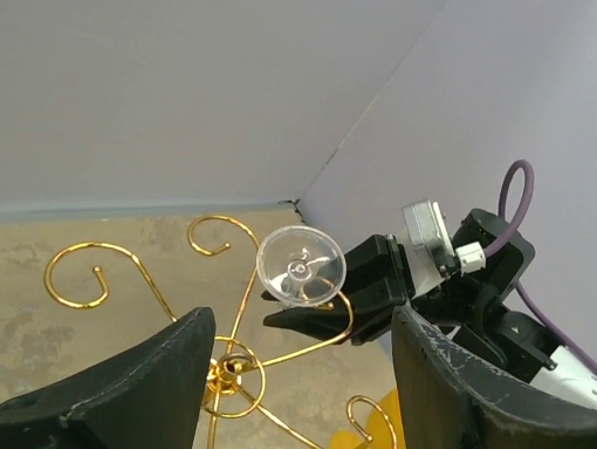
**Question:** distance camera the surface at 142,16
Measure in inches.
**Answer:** It's about 22 in away.

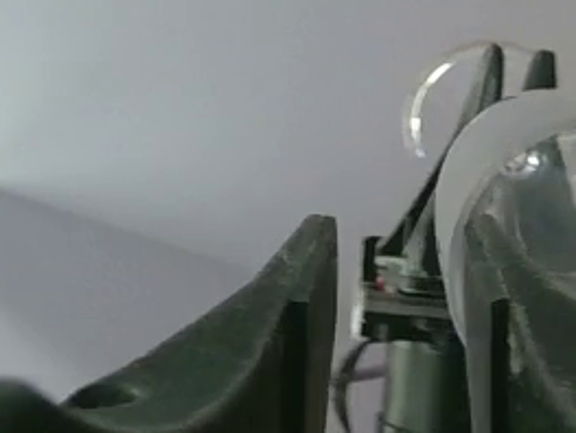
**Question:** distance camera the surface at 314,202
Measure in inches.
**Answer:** It's about 42 in away.

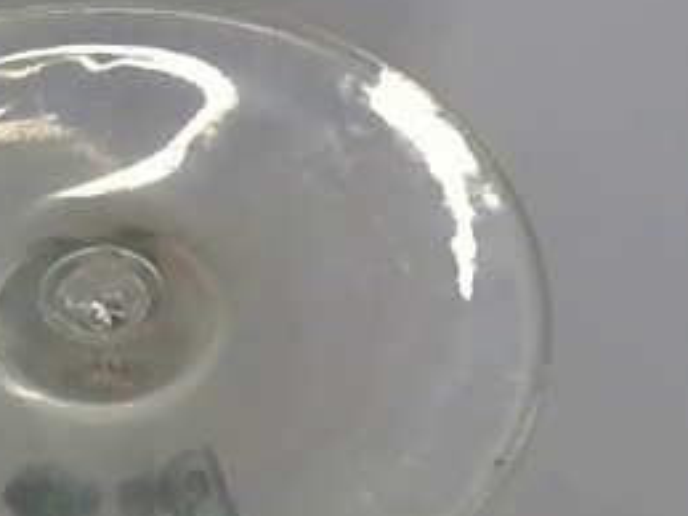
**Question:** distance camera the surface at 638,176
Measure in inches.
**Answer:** It's about 27 in away.

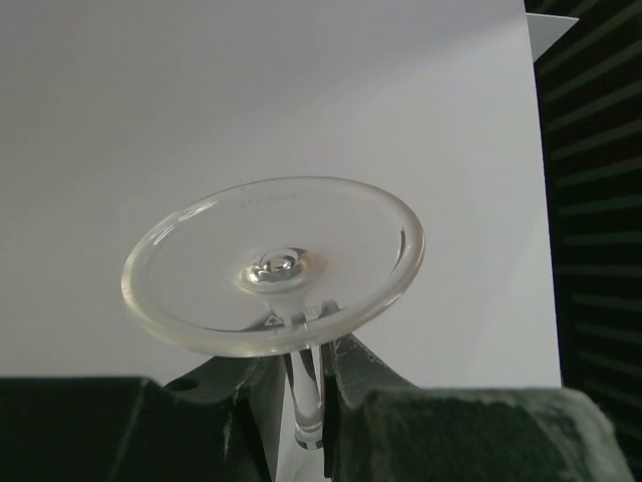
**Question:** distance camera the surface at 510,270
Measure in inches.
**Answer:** It's about 24 in away.

